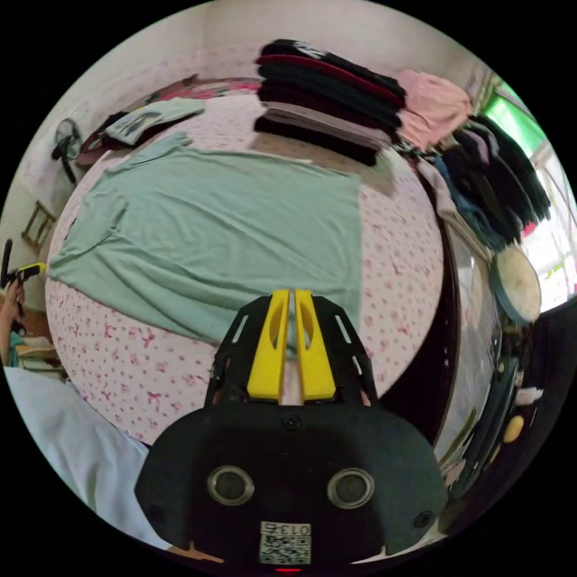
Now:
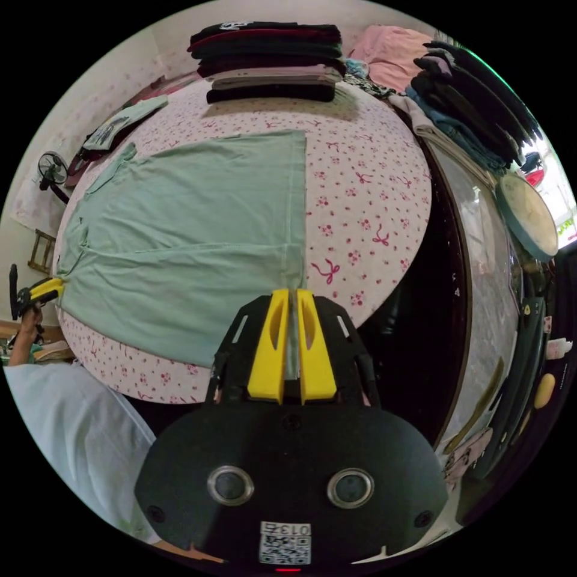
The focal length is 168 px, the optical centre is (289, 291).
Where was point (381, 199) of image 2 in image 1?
[408, 291]
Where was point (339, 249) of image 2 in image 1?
[375, 338]
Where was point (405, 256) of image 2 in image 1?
[416, 341]
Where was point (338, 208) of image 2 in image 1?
[378, 300]
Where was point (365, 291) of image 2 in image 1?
[387, 371]
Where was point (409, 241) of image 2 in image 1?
[420, 328]
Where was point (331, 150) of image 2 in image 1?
[375, 233]
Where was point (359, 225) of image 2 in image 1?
[390, 316]
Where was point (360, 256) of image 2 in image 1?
[388, 344]
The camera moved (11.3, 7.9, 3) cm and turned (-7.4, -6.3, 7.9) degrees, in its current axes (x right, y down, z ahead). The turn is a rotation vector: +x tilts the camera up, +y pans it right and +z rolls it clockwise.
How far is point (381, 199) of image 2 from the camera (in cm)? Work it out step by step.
Match in image 1: (408, 291)
Lens distortion: too large to triangulate
Depth by eye ≈ 22.7 cm
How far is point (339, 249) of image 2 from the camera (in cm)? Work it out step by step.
Match in image 1: (375, 338)
Lens distortion: too large to triangulate
Depth by eye ≈ 21.3 cm
